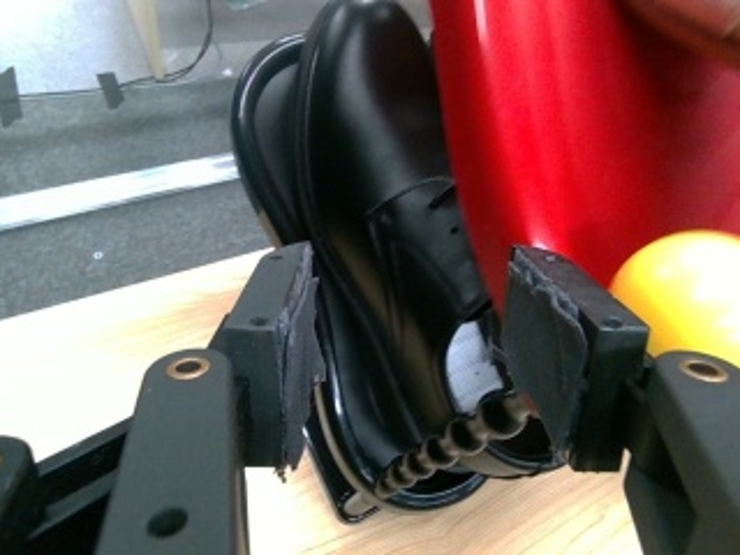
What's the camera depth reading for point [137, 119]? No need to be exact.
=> Looks like 137 centimetres.
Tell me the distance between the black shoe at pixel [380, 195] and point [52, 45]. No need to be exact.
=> That's roughly 163 centimetres.
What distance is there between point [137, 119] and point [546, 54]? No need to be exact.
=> 146 centimetres or so.
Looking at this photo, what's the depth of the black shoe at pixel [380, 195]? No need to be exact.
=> Somewhere near 26 centimetres.
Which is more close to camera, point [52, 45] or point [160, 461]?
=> Should be point [160, 461].
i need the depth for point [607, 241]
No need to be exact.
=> Looks like 14 centimetres.
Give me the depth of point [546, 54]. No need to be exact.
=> Estimated at 13 centimetres.
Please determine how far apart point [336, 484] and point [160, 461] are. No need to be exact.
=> I'd say 35 centimetres.
